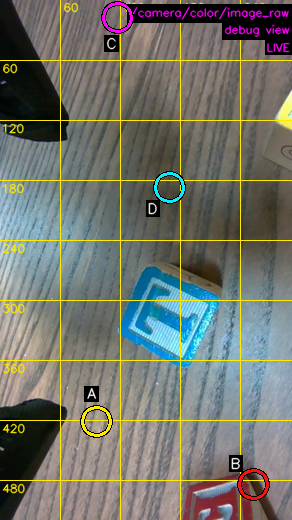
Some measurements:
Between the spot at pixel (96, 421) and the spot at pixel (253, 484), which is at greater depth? The spot at pixel (96, 421)
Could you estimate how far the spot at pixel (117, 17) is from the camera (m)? About 0.132 meters
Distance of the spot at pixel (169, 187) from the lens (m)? About 0.125 meters
